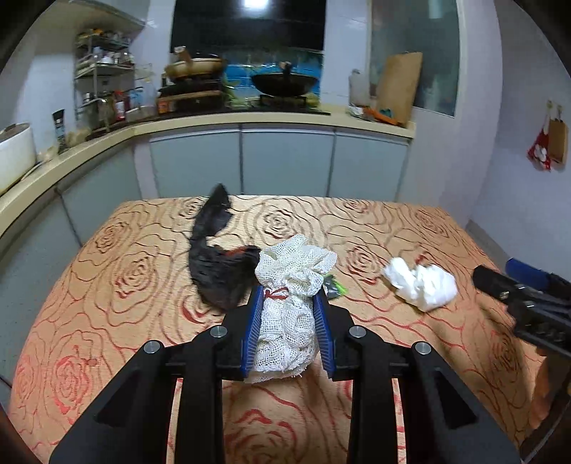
<question>Estimate how far the point at (262,69) lies from the point at (322,75) in the physical scene. Reply in plain English.</question>
<answer>The distance of the point at (322,75) from the point at (262,69) is about 14.5 inches.</answer>
<question>Estimate how far the point at (199,312) lies from the point at (245,413) in the physical scene. Reply in plain English.</question>
<answer>From the point at (245,413) to the point at (199,312) it is 3.8 inches.</answer>
<question>How far does the camera sit from the point at (322,75)? Reply in plain English.</question>
<answer>Looking through the camera, the point at (322,75) is about 41.7 inches away.</answer>
